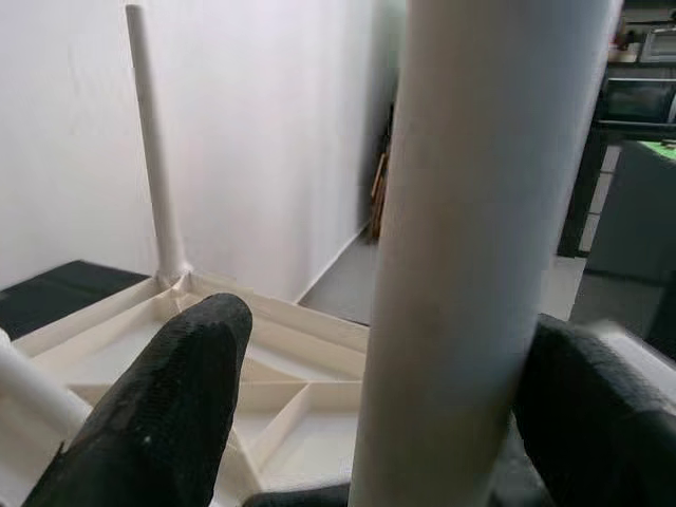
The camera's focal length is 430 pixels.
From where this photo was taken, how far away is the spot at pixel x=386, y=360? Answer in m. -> 0.08 m
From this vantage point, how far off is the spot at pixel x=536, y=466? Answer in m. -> 0.08 m
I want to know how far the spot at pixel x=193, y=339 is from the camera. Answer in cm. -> 7 cm
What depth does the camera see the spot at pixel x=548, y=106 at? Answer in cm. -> 6 cm
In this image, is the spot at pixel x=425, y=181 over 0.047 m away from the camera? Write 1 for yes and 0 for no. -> 1
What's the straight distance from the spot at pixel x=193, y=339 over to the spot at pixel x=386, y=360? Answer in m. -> 0.03 m
